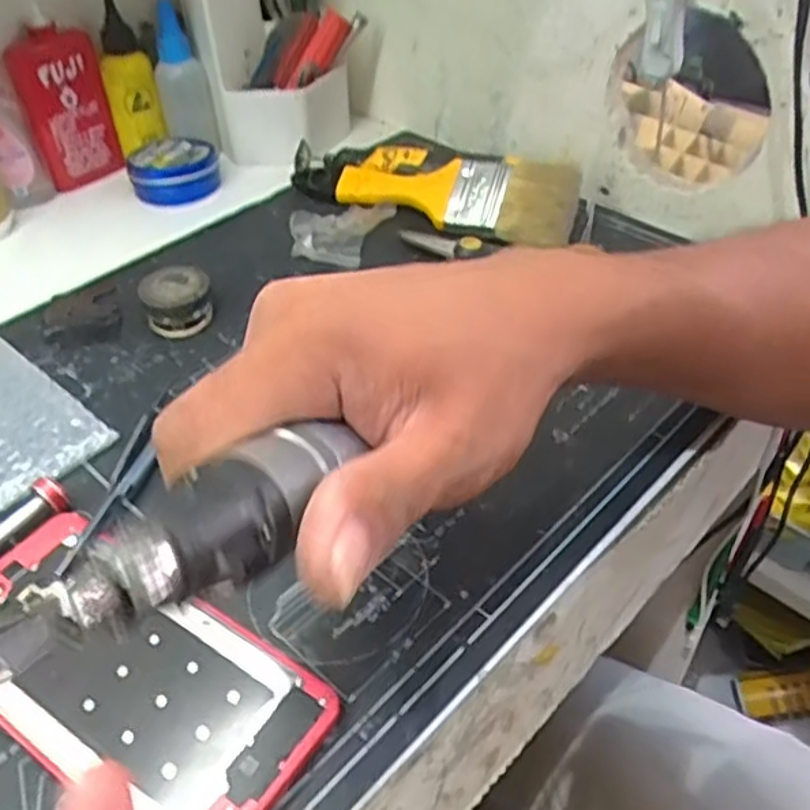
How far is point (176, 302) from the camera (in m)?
0.420
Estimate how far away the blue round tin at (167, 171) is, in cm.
55.2
